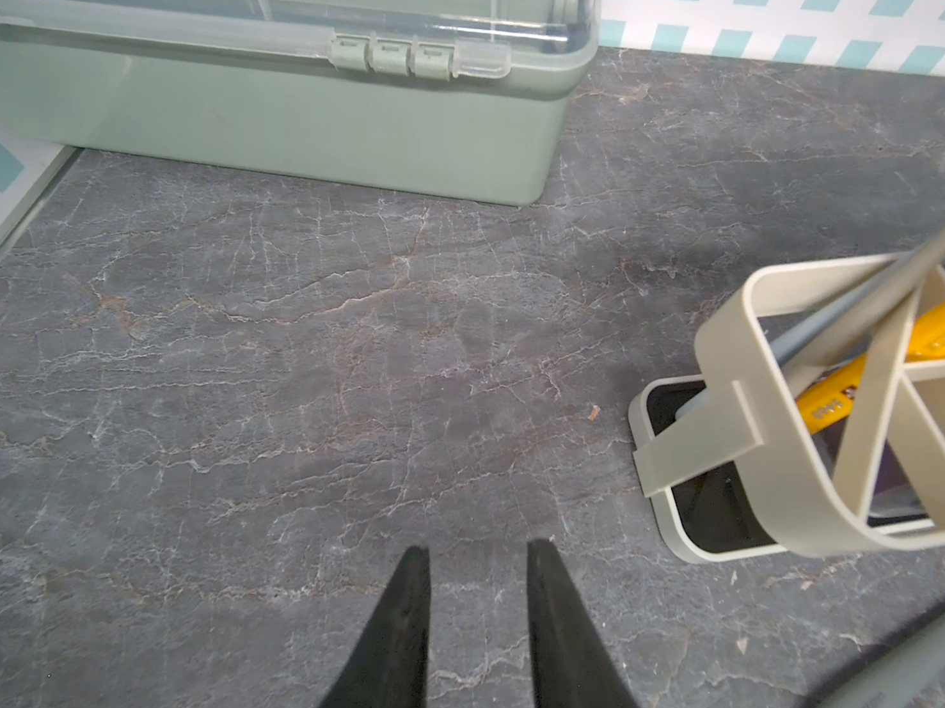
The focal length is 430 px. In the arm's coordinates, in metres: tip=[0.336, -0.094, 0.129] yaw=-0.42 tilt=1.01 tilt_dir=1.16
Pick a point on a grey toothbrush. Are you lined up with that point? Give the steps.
Grey toothbrush: at (880, 691)
Where the gripper would land, going straight down: (479, 584)
Error right in the picture ≈ 0.165 m
Error up in the picture ≈ -0.037 m
Picture right, in the arm's axes = (cos(yaw), sin(yaw)) = (cos(-0.42), sin(-0.42)) = (0.913, -0.408)
Picture up, in the arm's axes = (-sin(yaw), cos(yaw)) = (0.408, 0.913)
Move = error right * picture right + error up * picture up = 0.165 * (0.913, -0.408) + (-0.037) * (0.408, 0.913) = (0.136, -0.101) m
Goal = tip + move = (0.336, -0.094) + (0.136, -0.101) = (0.472, -0.195) m
Length of the move = sqrt(0.136^2 + (-0.101)^2) = 0.169 m
Lined up (within 0.02 m)? 0.169 >= 0.02, so no
